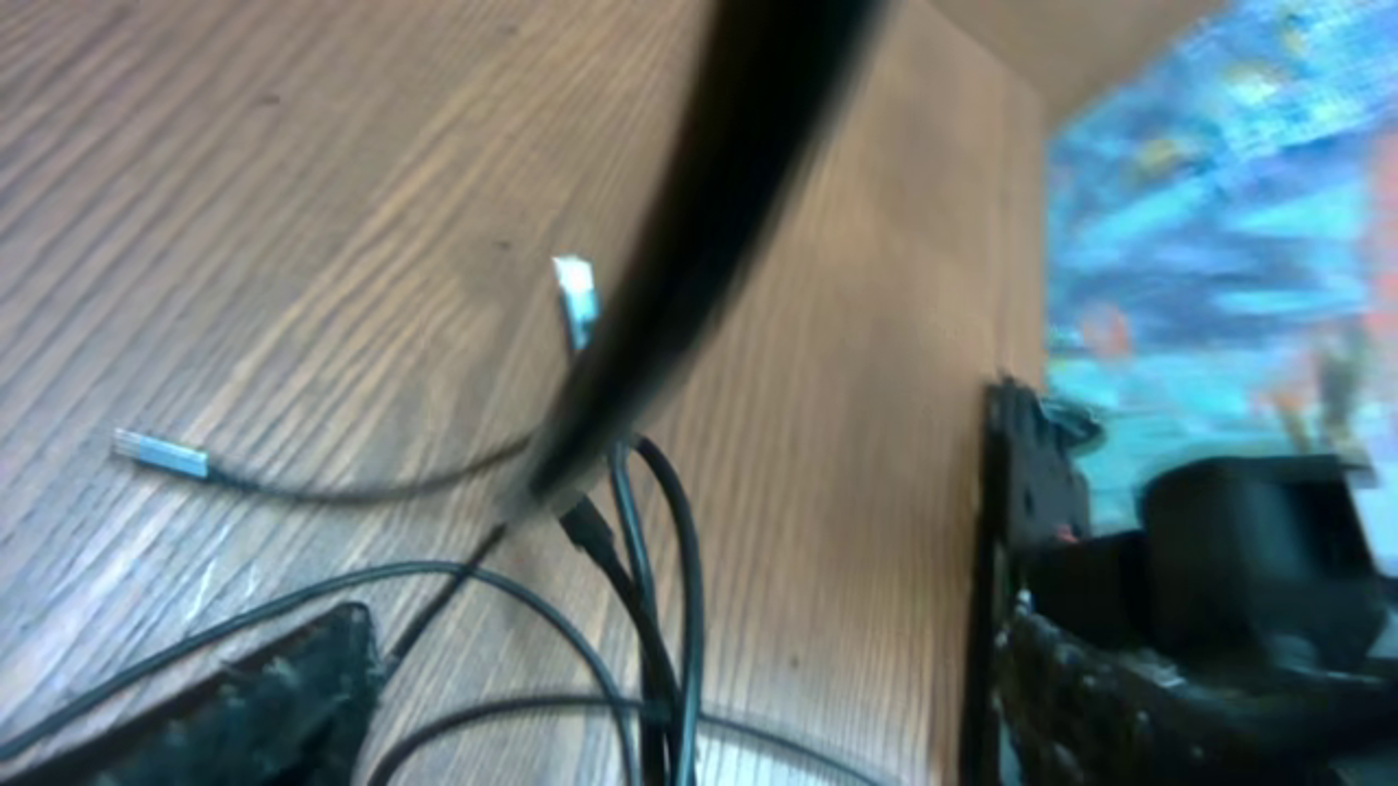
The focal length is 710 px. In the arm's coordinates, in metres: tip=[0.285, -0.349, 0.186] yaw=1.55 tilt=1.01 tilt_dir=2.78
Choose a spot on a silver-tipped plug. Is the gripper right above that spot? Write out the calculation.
Silver-tipped plug: pixel (143, 448)
Where the gripper would land: (432, 708)
Error right in the picture ≈ -0.108 m
Error up in the picture ≈ 0.077 m
Picture right, in the arm's axes = (cos(yaw), sin(yaw)) = (cos(1.55), sin(1.55)) = (0.021, 1.000)
Picture up, in the arm's axes = (-sin(yaw), cos(yaw)) = (-1.000, 0.021)
Move = error right × picture right + error up × picture up = -0.108 × (0.021, 1.000) + 0.077 × (-1.000, 0.021) = (-0.079, -0.106) m
Goal = tip + move = (0.285, -0.349) + (-0.079, -0.106) = (0.206, -0.455) m
Distance to move = √((-0.079)² + (-0.106)²) = 0.132 m
Lined up (within 0.02 m)? 0.132 ≥ 0.02, so no
